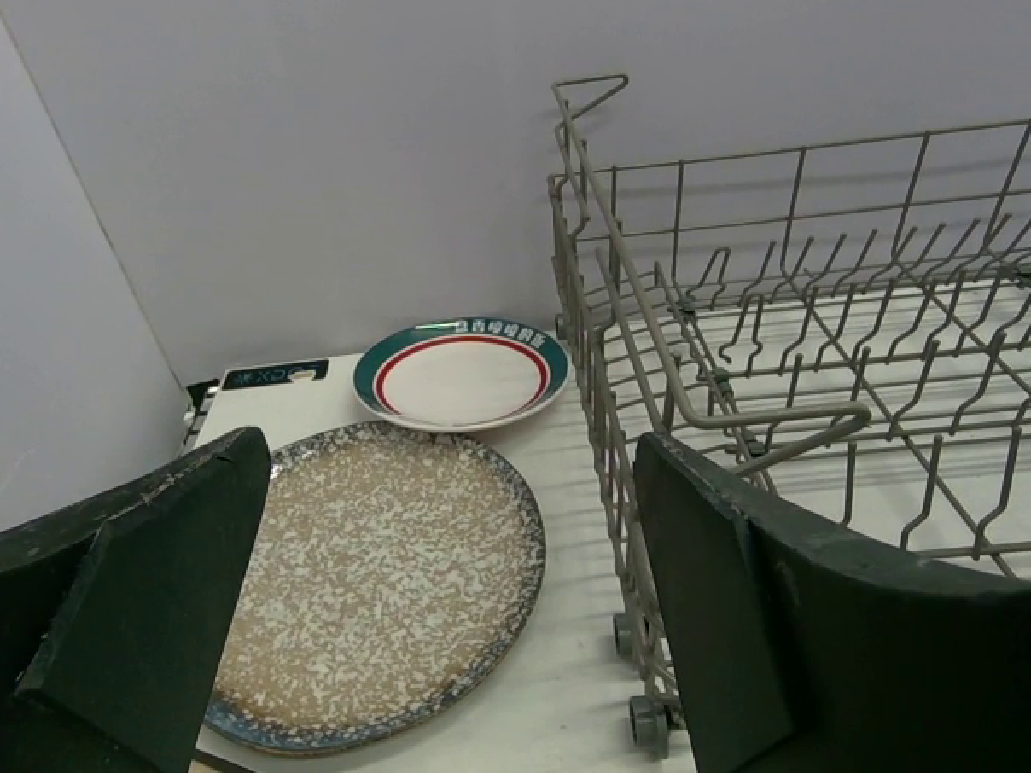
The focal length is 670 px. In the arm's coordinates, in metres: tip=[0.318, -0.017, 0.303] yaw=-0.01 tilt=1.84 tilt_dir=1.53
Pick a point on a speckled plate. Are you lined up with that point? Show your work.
Speckled plate: at (391, 586)
Going straight down, the gripper lands: below the image
Gap right in the image: about -0.081 m
Gap up in the image: about 0.179 m
Image right, in the arm's axes = (cos(yaw), sin(yaw)) = (cos(-0.01), sin(-0.01)) = (1.000, -0.010)
Image up, in the arm's axes = (-sin(yaw), cos(yaw)) = (0.010, 1.000)
Move = gap right * image right + gap up * image up = -0.081 * (1.000, -0.010) + 0.179 * (0.010, 1.000) = (-0.079, 0.180) m
Target = tip + move = (0.318, -0.017) + (-0.079, 0.180) = (0.239, 0.163) m
Length of the move = sqrt((-0.079)^2 + 0.180^2) = 0.197 m
Lined up (within 0.02 m)? 0.197 >= 0.02, so no
